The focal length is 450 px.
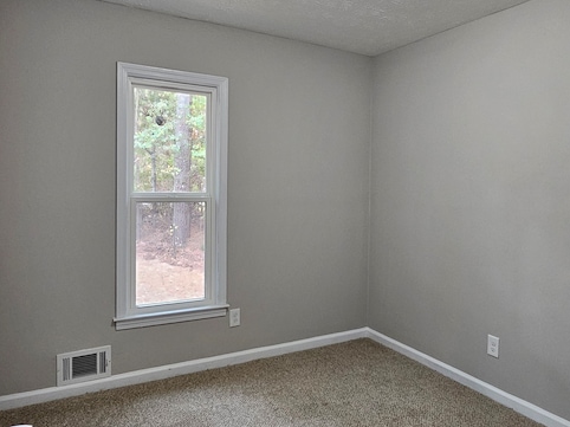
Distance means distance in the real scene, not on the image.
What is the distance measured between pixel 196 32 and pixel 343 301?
7.82 ft

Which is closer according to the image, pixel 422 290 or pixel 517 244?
pixel 517 244

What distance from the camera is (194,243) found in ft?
10.8

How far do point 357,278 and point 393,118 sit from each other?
54.5 inches

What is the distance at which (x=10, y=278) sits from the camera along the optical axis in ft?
8.88

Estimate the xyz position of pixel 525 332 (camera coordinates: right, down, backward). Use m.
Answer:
(1.43, 0.71, -2.64)

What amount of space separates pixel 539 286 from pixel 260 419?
177cm

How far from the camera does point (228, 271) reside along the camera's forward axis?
10.9 ft

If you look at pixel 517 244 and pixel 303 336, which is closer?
pixel 517 244

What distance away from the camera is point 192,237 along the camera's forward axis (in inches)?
128

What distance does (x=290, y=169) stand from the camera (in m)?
3.53

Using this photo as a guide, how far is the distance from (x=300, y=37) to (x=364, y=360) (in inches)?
98.2

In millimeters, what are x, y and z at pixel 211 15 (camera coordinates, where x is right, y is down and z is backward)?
(-489, -1315, -3007)

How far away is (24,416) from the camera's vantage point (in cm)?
263

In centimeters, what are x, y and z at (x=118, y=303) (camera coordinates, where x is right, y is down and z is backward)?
(-106, 57, -298)

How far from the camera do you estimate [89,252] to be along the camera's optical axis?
2.90m

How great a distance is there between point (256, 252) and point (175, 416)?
1.23 metres

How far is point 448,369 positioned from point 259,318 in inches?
55.5

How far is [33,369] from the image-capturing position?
2784 millimetres

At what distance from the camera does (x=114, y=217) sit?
295 centimetres

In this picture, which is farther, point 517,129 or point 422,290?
point 422,290
